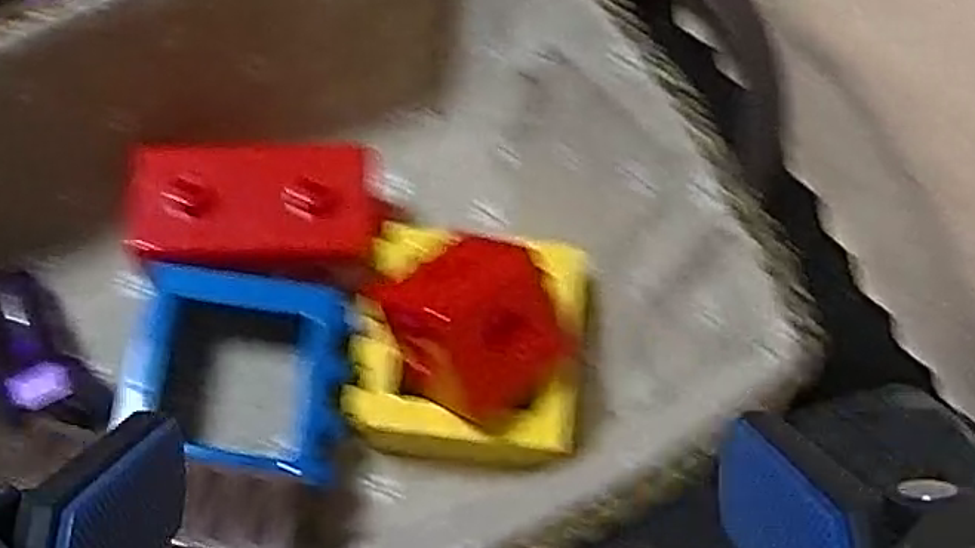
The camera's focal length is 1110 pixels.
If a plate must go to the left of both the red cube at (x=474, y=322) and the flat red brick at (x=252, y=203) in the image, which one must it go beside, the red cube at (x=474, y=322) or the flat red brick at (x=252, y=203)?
the flat red brick
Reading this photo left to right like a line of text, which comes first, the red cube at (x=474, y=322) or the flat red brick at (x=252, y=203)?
the flat red brick
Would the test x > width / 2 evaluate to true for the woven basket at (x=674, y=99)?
yes
